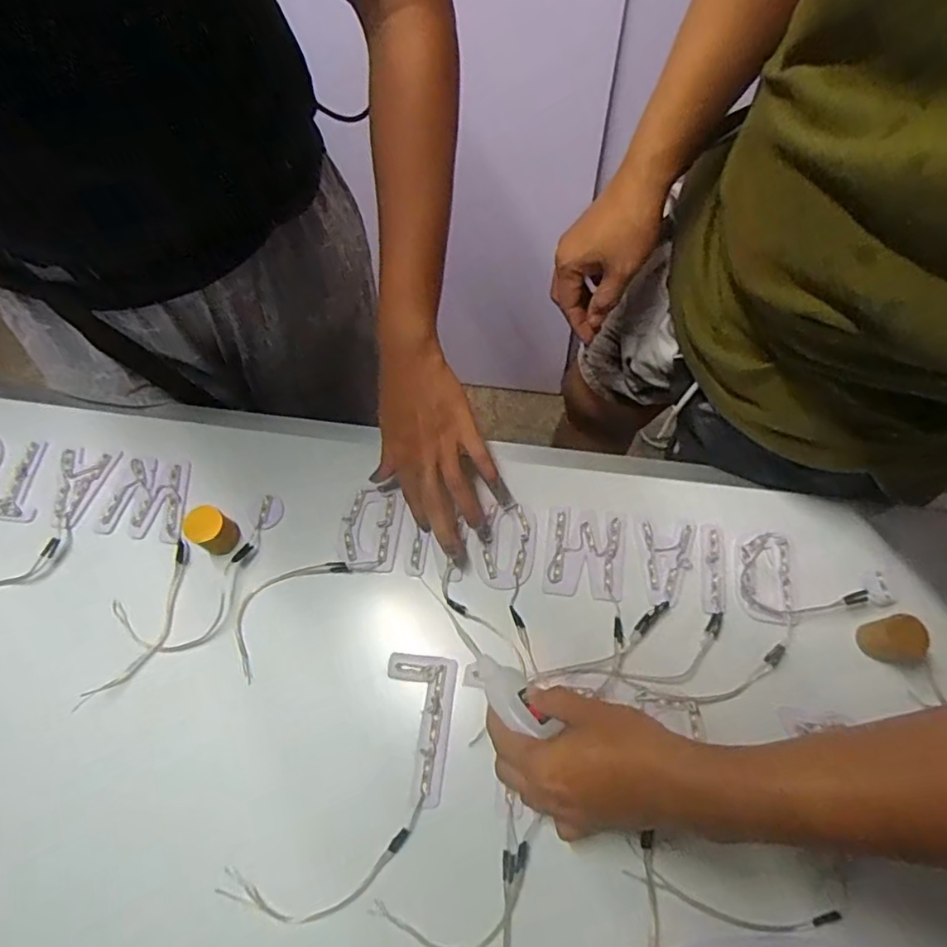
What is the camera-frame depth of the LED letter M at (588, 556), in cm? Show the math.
Edges: (568, 508), (568, 597)
Actual size across the line of sight ~ 8.0 cm
Size in pixels = 597 - 508 = 89 px
Focal length ~ 590 px
Distance = focal length * actual size / size in pixels = 590 * 8.0 / 89 = 53.0 cm
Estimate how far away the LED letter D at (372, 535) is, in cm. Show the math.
Edges: (371, 488), (371, 572)
Actual size across the line of sight ~ 7.8 cm
Size in pixels = 572 - 488 = 84 px
Distance = focal length * actual size / size in pixels = 590 * 7.8 / 84 = 54.8 cm
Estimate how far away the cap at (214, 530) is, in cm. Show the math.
Edges: (184, 516), (237, 545)
Actual size across the line of sight ~ 5.4 cm
Size in pixels = sqrt((237 - 184)**2 + (545 - 516)**2) = 60 px
Distance = focal length * actual size / size in pixels = 590 * 5.4 / 60 = 53.1 cm
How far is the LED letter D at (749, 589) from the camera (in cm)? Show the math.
Edges: (762, 533), (769, 623)
Actual size across the line of sight ~ 7.9 cm
Size in pixels = sqrt((769 - 762)**2 + (623 - 533)**2) = 90 px
Distance = focal length * actual size / size in pixels = 590 * 7.9 / 90 = 51.8 cm
